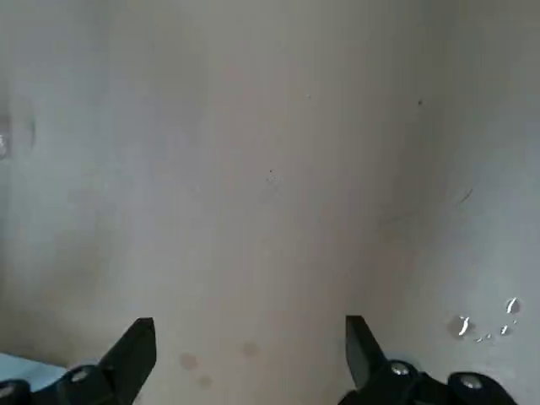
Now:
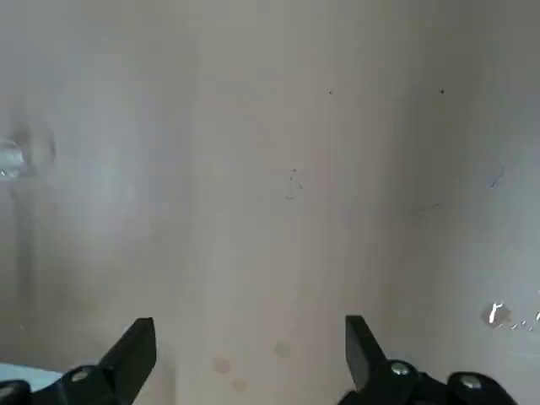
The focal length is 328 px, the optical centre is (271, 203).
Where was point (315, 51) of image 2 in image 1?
[301, 53]
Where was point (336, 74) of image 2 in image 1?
[320, 78]
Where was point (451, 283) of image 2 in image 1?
[420, 293]
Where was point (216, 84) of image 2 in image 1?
[201, 79]
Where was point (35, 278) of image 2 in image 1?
[4, 261]
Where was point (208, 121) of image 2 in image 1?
[191, 116]
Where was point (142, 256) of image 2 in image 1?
[115, 245]
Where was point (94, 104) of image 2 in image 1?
[78, 89]
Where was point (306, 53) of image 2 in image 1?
[292, 55]
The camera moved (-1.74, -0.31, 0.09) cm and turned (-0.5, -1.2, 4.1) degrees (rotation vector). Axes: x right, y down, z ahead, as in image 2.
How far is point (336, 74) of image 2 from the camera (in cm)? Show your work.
Match in image 1: (320, 78)
Lens distortion: small
Corrected for the turn = (320, 78) rotated by (0.5, 1.2, -4.1) degrees = (318, 71)
Disparity in x = 318 − 336 = -18 px
Pixels from centre = 318 − 271 = 47 px
Depth = (focal length × move right − pixels from centre × move ahead) / disparity = (328 × (-1.74) − 47 × 0.09) / (-18) = (-570.72 − 4.23) / (-18) = -574.95 / (-18) = 31.9 cm
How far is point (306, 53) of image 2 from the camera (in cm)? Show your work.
Match in image 1: (292, 55)
Lens distortion: small
Corrected for the turn = (292, 55) rotated by (0.5, 1.2, -4.1) degrees = (288, 50)
Disparity in x = 288 − 306 = -18 px
Pixels from centre = 288 − 271 = 17 px
Depth = (focal length × move right − pixels from centre × move ahead) / disparity = (328 × (-1.74) − 17 × 0.09) / (-18) = (-570.72 − 1.53) / (-18) = -572.25 / (-18) = 31.8 cm
